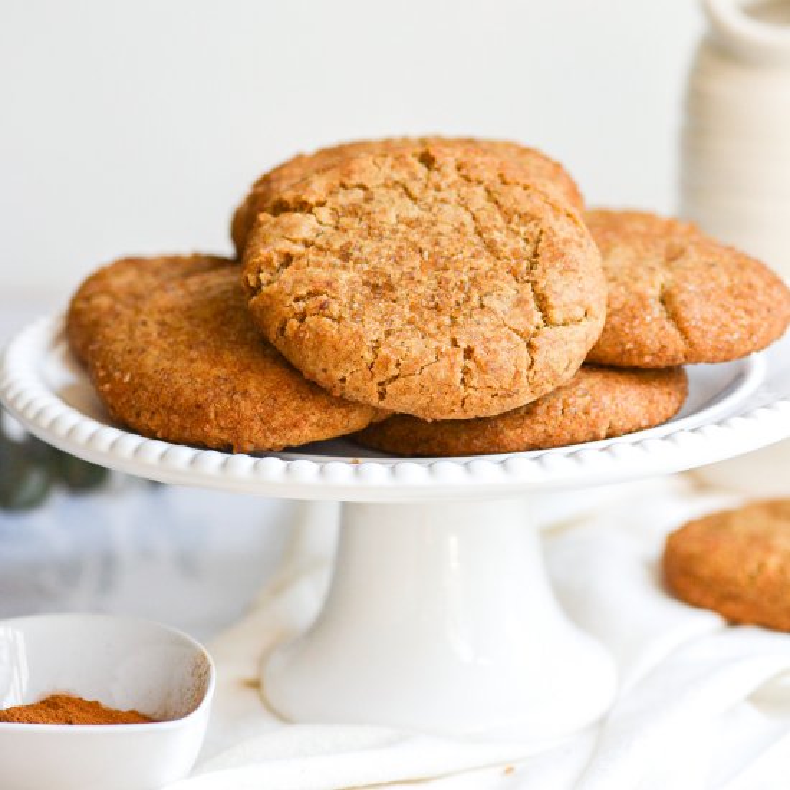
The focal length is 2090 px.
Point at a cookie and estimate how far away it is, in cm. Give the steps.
Position in the image: (427, 283)
Opposite edges: (246, 257), (602, 309)
Apparent span = √((602 - 246)² + (309 - 257)²) = 360 px
Physical span ≈ 8.8 cm
Depth = focal length × physical span / apparent span = 2090 × 8.8 / 360 = 51.1 cm
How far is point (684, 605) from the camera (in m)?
0.628
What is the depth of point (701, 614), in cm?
62.0
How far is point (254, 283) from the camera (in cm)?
51.8
